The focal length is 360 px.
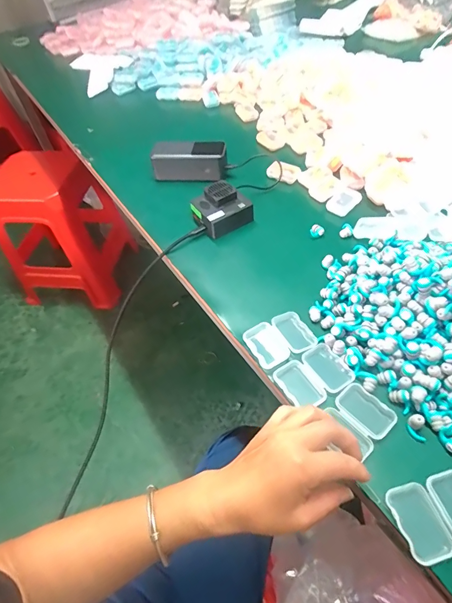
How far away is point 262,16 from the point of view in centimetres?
100.3

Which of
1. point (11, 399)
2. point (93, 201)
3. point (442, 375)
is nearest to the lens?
point (442, 375)

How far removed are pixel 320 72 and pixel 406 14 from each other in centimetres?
51.4

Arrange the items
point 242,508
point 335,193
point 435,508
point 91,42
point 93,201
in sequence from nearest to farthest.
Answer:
point 242,508 < point 435,508 < point 335,193 < point 91,42 < point 93,201

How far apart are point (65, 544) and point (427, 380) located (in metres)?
0.364

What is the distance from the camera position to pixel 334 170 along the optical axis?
0.620 metres

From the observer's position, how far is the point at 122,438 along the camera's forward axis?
115.4 cm

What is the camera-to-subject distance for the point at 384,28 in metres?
0.997

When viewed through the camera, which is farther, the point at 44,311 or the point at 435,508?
the point at 44,311

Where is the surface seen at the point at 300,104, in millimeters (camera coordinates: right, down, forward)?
(154, -407, 744)

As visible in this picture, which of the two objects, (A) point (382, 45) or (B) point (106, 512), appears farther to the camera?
(A) point (382, 45)

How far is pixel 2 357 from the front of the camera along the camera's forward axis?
1.411 meters

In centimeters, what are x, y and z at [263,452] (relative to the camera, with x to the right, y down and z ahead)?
(3.1, 12.5, 29.8)

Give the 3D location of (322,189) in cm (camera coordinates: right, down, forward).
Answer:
(15.8, -18.3, 58.6)

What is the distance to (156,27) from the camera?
3.370 feet

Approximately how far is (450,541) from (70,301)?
1.562m

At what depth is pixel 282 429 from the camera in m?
0.310

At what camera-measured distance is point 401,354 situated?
15.17 inches

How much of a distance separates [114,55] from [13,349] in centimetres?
112.9

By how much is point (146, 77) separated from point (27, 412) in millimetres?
1103

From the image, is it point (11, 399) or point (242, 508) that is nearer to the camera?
point (242, 508)

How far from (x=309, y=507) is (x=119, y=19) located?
129.6 cm

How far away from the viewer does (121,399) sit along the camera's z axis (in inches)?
46.94
